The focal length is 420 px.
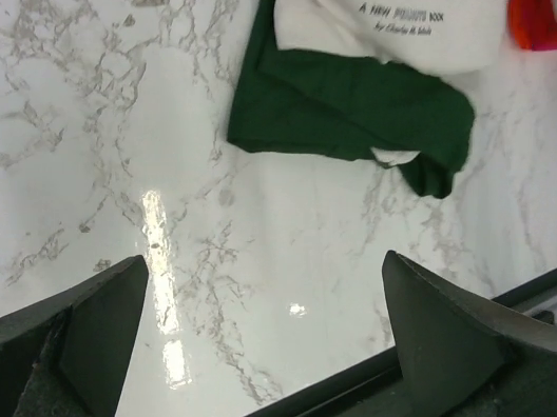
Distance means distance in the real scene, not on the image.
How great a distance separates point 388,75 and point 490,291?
0.966 feet

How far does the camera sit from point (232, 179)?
29.2 centimetres

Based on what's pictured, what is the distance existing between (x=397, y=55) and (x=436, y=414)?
304mm

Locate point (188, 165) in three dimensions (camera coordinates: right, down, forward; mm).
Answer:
(-60, -28, 274)

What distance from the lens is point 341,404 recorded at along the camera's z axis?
1.201 feet

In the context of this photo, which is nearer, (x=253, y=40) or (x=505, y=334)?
(x=505, y=334)

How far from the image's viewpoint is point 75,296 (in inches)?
3.95

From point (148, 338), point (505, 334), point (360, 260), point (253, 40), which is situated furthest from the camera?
point (360, 260)

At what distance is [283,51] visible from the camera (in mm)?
294

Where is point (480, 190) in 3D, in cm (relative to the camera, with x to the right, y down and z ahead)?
(22.3, -2.0, 46.1)

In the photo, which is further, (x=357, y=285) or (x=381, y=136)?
(x=357, y=285)

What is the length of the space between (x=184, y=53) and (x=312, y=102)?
0.098 metres

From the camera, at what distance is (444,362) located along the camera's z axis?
98 millimetres

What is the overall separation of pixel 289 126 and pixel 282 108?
0.014m

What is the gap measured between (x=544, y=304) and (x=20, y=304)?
61.1 centimetres

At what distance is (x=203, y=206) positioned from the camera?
0.924 feet

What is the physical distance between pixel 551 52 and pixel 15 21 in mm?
582

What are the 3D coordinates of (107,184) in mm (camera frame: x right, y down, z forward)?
(-104, -14, 247)

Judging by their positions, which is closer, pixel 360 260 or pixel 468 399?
pixel 468 399

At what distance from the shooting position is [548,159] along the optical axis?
0.538 meters

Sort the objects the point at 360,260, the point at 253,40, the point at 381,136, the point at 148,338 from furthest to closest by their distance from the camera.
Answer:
the point at 360,260 > the point at 381,136 > the point at 253,40 > the point at 148,338

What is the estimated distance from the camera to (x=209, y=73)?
0.278 metres

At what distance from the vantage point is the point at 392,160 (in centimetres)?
34.3
